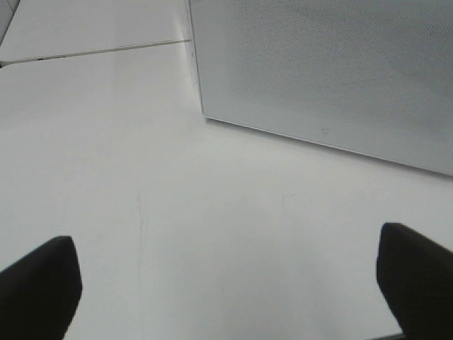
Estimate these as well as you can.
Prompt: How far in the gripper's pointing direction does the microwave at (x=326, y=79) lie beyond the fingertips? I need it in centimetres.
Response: 29.6 cm.

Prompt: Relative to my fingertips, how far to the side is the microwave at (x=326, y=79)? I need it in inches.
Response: 4.1 in right.

